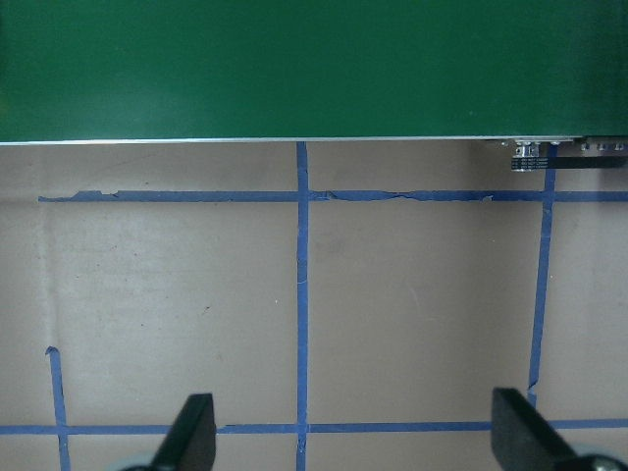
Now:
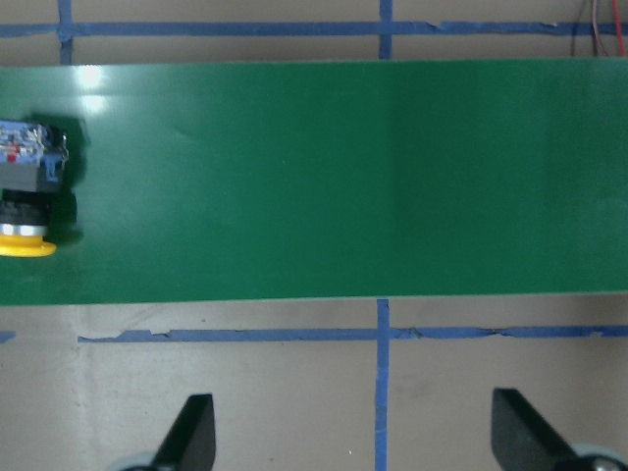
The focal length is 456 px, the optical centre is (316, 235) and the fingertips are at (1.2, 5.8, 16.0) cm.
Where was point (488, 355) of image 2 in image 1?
[394, 216]
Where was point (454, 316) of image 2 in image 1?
[364, 180]
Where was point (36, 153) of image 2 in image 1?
out of view
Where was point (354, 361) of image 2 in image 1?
[278, 220]
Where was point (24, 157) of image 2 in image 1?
out of view
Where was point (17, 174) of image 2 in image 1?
out of view
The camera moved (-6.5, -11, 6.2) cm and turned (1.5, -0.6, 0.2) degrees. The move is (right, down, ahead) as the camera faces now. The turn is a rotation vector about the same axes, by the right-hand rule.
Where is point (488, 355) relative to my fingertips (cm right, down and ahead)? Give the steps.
Same point in image 1: (394, 216)
Lens distortion: small
Without the rotation = (394, 216) rotated by (-1.5, 0.6, -0.2) degrees = (399, 228)
Parallax in y = 228 - 355 = -127 px
Pixels from centre = 228 - 235 = -7 px
Depth = (focal length * move down - pixels from centre * move ahead) / parallax = (456 * (-11) - (-7) * 6.2) / (-127) = (-5016 - (-43.4)) / (-127) = -4972.6 / (-127) = 39.2 cm
Right of the camera = (x - centre x) * depth / focal length = (488 - 316) * 39.2 / 456 = 14.8 cm
Down from the camera = (y - centre y) * depth / focal length = (355 - 235) * 39.2 / 456 = 10.3 cm
Offset = (right, down, depth) - fingertips = (14.8, 10.3, 39.2) - (1.2, 5.8, 16.0) = (13.6, 4.5, 23.2) cm
Would the fingertips close on that exact spot? no
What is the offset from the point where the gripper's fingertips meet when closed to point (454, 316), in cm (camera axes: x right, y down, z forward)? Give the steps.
Same point in image 1: (364, 180)
Lens distortion: small
Without the rotation = (364, 180) rotated by (-1.5, 0.6, -0.2) degrees = (369, 192)
Parallax in y = 192 - 316 = -124 px
Pixels from centre = 192 - 235 = -43 px
Depth = (focal length * move down - pixels from centre * move ahead) / parallax = (456 * (-11) - (-43) * 6.2) / (-124) = (-5016 - (-266.6)) / (-124) = -4749.4 / (-124) = 38.3 cm
Right of the camera = (x - centre x) * depth / focal length = (454 - 316) * 38.3 / 456 = 11.6 cm
Down from the camera = (y - centre y) * depth / focal length = (316 - 235) * 38.3 / 456 = 6.8 cm
Offset = (right, down, depth) - fingertips = (11.6, 6.8, 38.3) - (1.2, 5.8, 16.0) = (10.4, 1.0, 22.3) cm
Would the fingertips close on that exact spot? no
